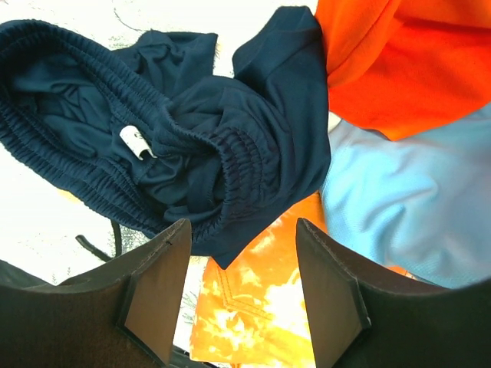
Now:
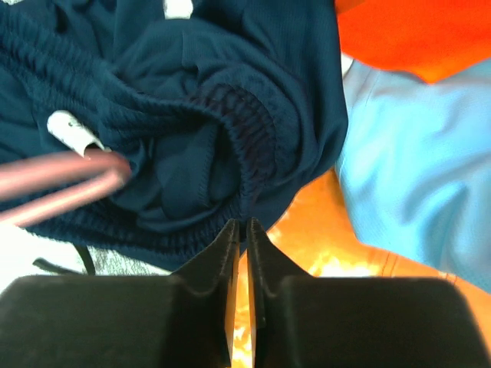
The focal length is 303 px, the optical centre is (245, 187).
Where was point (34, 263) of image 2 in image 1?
[76, 237]
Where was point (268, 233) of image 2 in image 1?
[264, 236]
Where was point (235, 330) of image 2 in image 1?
[228, 312]
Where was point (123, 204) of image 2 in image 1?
[159, 198]
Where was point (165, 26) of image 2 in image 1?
[213, 80]
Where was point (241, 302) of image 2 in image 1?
[236, 291]
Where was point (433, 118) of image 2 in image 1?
[390, 163]
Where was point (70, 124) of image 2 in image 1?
[135, 135]
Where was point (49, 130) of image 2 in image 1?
[120, 137]
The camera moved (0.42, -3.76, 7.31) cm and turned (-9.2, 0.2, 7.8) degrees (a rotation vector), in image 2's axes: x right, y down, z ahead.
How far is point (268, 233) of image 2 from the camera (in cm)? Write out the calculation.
Same point in image 1: (264, 236)
Lens distortion: small
Without the rotation = (264, 236) rotated by (9.2, -0.2, -7.8) degrees = (266, 184)
Parallax in y = 184 − 233 = -49 px
Pixels from centre = 184 − 187 = -3 px
Depth = (focal length × move down − pixels from centre × move ahead) ÷ parallax = (303 × (-3.76) − (-3) × 7.31) ÷ (-49) = (-1139.28 − (-21.93)) ÷ (-49) = -1117.35 ÷ (-49) = 22.8 cm
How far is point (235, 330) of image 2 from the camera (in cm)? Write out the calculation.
Same point in image 1: (228, 312)
Lens distortion: small
Without the rotation = (228, 312) rotated by (9.2, -0.2, -7.8) degrees = (241, 259)
Parallax in y = 259 − 330 = -71 px
Pixels from centre = 259 − 187 = 72 px
Depth = (focal length × move down − pixels from centre × move ahead) ÷ parallax = (303 × (-3.76) − 72 × 7.31) ÷ (-71) = (-1139.28 − 526.32) ÷ (-71) = -1665.6 ÷ (-71) = 23.5 cm
